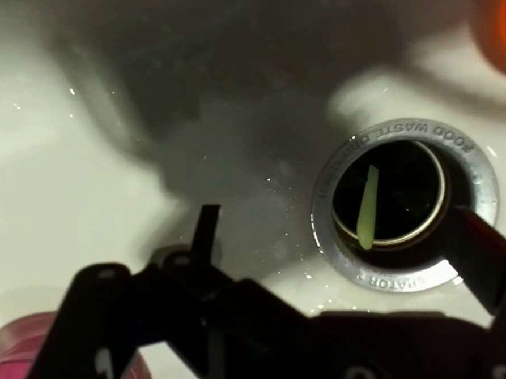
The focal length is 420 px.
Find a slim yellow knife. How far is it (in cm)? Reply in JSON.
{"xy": [367, 215], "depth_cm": 26.4}
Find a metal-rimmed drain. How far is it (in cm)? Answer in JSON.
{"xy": [408, 130], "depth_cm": 24.4}
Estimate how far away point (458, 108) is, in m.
0.240
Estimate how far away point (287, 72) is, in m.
0.235
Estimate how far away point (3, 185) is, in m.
0.248
